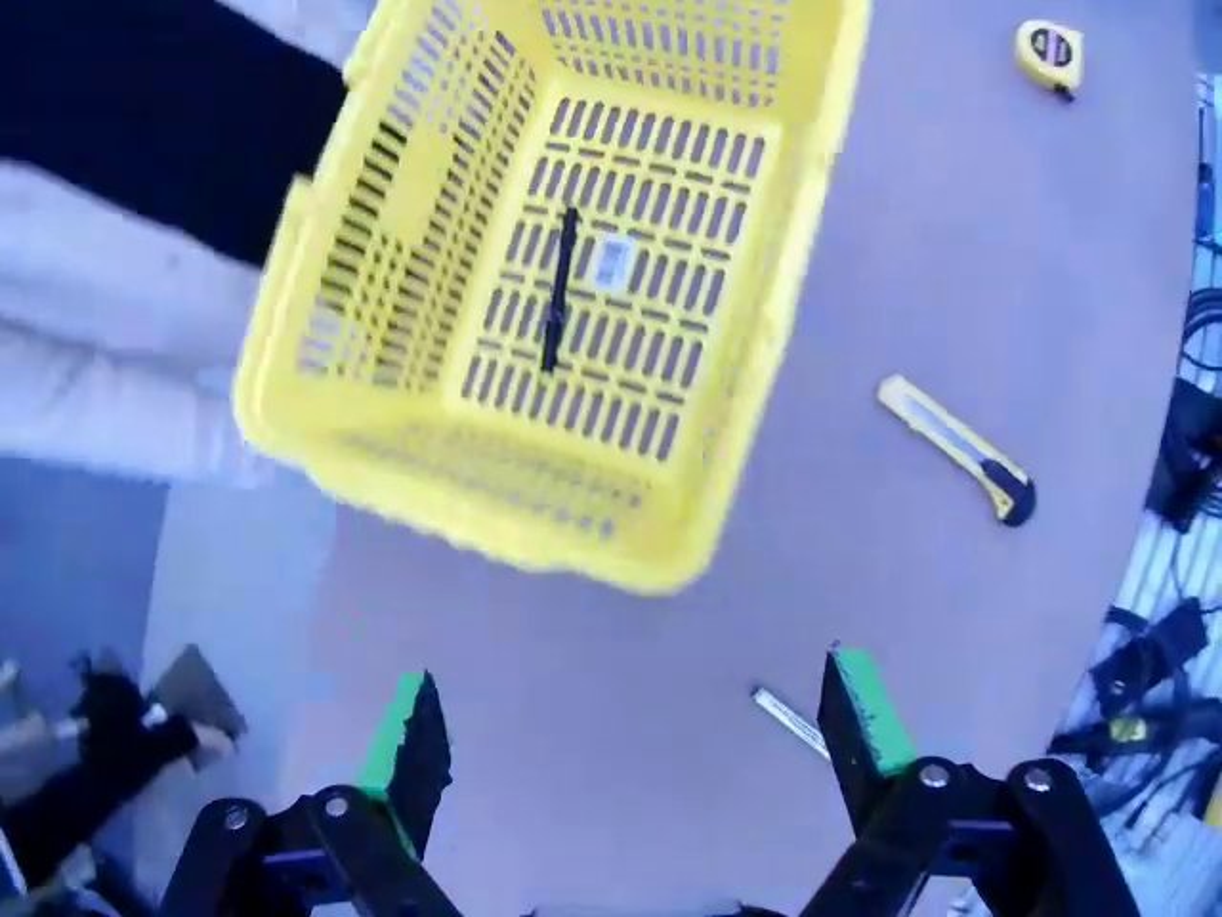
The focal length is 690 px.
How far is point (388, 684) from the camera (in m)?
0.525
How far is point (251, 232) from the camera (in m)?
0.424
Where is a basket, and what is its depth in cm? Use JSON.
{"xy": [684, 123], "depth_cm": 47.2}
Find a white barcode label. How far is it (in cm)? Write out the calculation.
Location: (613, 266)
Endpoints: (608, 291), (619, 236)
Span in the image = sqrt((619 - 608)^2 + (291 - 236)^2) = 56 px
Real span ≈ 4.1 cm
Distance = focal length * real span / span in the image = 690 * 4.1 / 56 = 50.5 cm
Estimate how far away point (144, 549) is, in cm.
164.5
